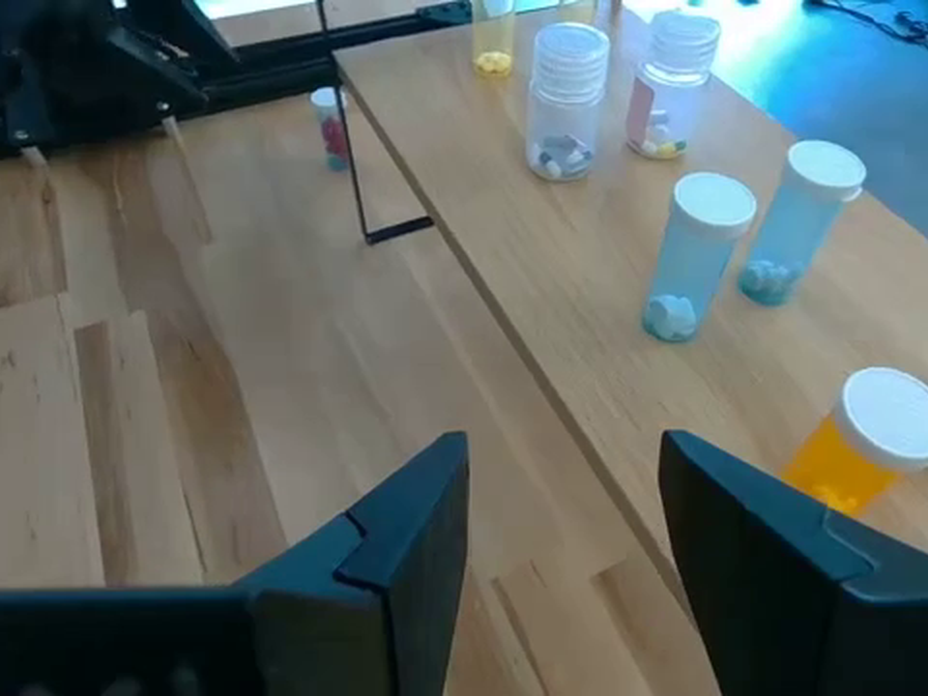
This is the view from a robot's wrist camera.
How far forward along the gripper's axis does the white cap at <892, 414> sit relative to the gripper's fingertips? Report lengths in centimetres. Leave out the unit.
4.0
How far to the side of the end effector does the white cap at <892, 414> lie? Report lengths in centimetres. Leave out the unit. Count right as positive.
+8.1
